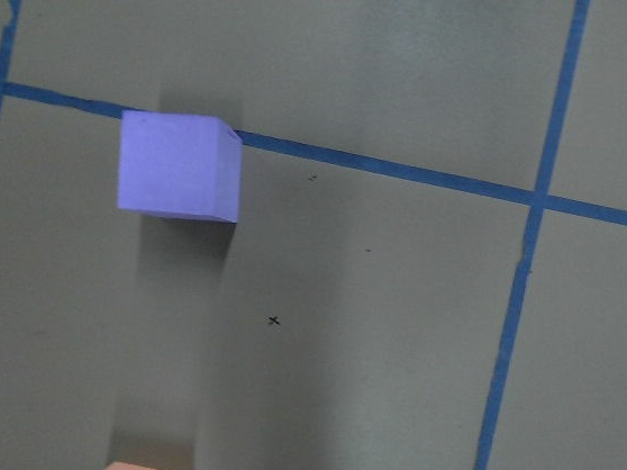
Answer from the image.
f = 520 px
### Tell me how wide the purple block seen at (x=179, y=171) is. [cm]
7.9

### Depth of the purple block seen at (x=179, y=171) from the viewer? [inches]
12.3

